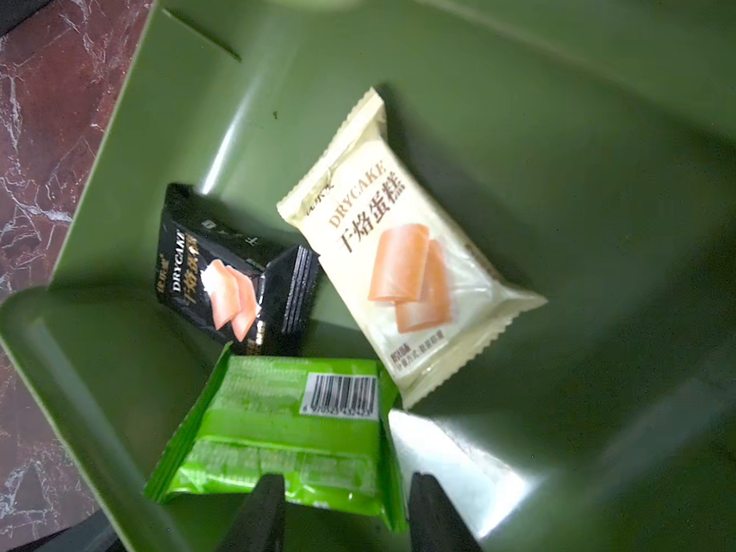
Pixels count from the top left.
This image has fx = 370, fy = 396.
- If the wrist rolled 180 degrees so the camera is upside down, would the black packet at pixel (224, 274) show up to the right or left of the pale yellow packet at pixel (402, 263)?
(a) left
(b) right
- b
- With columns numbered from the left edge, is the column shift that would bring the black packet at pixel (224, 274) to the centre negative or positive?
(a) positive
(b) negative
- a
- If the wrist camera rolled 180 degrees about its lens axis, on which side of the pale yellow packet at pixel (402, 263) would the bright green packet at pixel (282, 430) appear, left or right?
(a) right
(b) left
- a
